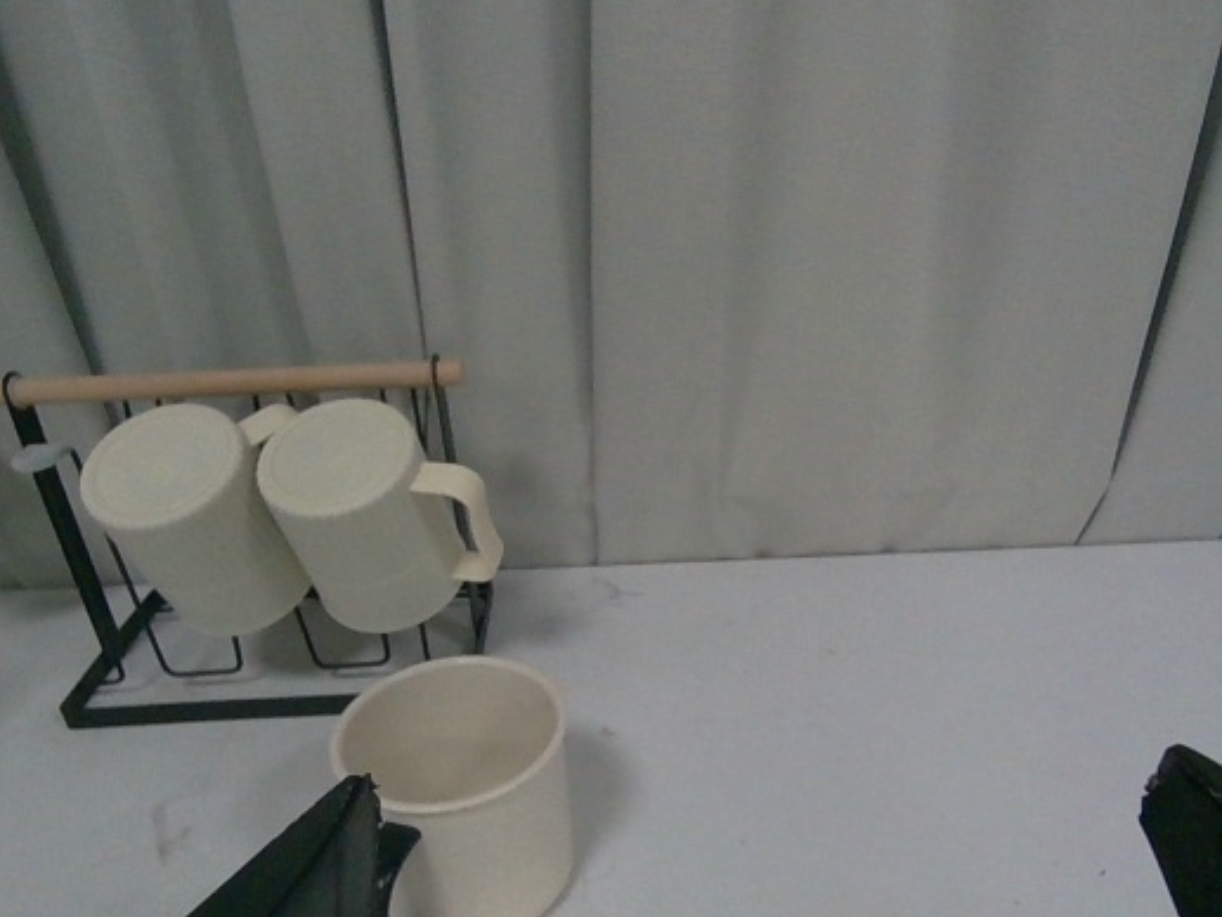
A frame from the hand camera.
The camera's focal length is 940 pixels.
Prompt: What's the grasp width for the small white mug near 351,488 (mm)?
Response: Probably around 85 millimetres.

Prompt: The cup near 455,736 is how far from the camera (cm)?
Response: Somewhere near 43.6 centimetres.

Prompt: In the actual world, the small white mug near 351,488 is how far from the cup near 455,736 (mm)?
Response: It comes to 123 millimetres.

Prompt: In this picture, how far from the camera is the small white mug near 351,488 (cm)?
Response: I'd say 42.2 centimetres.

